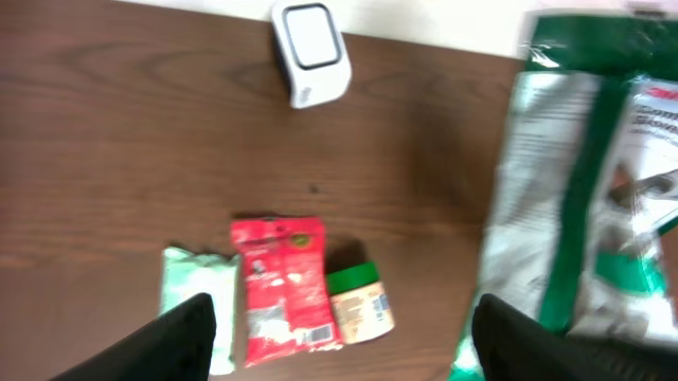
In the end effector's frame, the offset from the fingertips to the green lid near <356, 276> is 2 cm right, 19 cm down and 25 cm forward.
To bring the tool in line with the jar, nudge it right.
